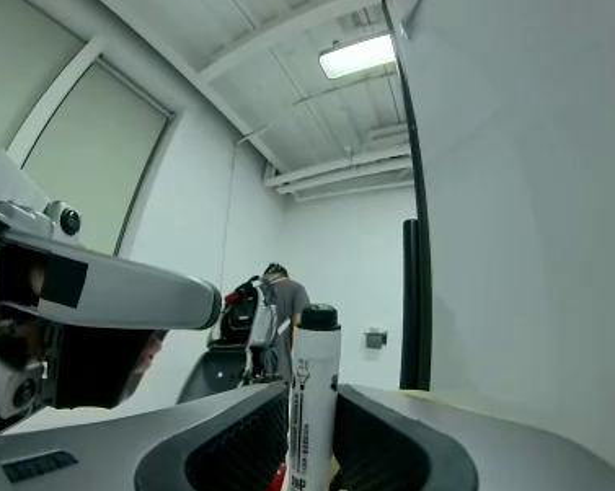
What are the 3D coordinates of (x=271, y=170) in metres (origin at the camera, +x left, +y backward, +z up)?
(0.374, -2.518, 0.789)

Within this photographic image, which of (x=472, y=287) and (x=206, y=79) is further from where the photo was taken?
(x=206, y=79)

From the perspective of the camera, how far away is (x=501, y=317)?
0.359 feet

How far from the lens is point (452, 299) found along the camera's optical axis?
0.535 ft

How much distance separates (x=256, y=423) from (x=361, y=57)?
5.663 ft

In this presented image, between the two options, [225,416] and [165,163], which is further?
[165,163]

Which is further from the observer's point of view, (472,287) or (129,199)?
(129,199)

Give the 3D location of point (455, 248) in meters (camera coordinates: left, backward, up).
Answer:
(-0.110, -0.167, -0.002)

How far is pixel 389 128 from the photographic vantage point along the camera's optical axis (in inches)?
80.94

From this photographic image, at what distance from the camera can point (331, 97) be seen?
6.147ft

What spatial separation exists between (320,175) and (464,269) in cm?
230.8

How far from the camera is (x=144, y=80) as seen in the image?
56.79 inches

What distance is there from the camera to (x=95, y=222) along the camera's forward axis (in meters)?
1.244

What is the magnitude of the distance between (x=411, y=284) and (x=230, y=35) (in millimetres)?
2053

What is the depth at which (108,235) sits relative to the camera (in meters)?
1.312

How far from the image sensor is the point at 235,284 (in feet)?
6.604

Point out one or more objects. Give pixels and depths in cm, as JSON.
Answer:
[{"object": "black cap", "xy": [318, 318], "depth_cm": 8.9}]

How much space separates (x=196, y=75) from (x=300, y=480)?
215.8 cm
